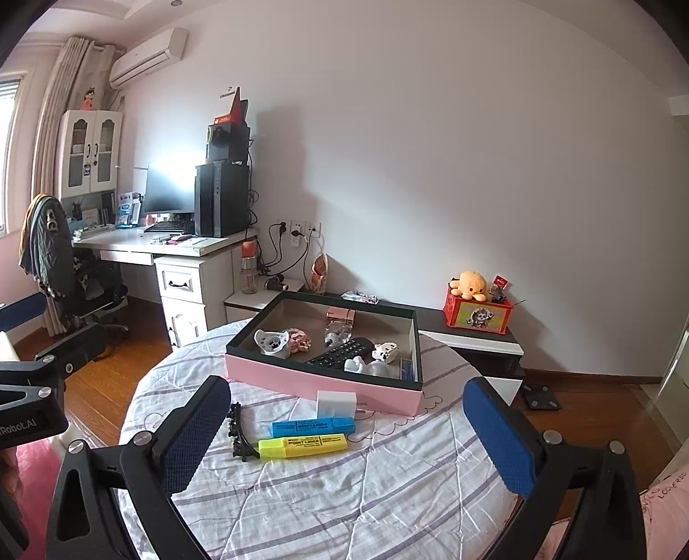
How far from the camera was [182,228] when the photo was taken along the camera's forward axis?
1379mm

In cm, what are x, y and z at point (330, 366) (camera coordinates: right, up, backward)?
(-2.1, -13.1, -40.7)

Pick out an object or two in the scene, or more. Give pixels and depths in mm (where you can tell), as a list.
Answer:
- black remote control [340,353]
- white figurine [386,351]: 437 mm
- black hair clip [237,431]: 272 mm
- yellow highlighter [304,446]: 264 mm
- box [323,385]: 345 mm
- round tabletop [350,497]: 214 mm

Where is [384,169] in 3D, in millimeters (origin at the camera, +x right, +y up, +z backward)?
(203, 564, -1327)

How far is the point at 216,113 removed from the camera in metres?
1.133

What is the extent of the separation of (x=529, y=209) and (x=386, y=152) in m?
0.826

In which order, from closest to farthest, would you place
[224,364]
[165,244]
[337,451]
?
[337,451], [224,364], [165,244]

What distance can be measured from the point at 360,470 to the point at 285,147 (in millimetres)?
1500

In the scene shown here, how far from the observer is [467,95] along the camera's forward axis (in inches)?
44.49

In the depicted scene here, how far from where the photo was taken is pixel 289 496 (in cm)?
20.9

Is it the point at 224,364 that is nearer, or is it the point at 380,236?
the point at 224,364

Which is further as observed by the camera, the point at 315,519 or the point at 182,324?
the point at 182,324

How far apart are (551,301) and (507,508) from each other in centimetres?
156.8

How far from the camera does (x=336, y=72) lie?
121.2cm

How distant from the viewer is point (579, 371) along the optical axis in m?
1.388

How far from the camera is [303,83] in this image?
125.5 cm

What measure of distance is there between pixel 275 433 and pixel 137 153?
2302mm

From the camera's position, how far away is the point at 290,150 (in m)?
1.378
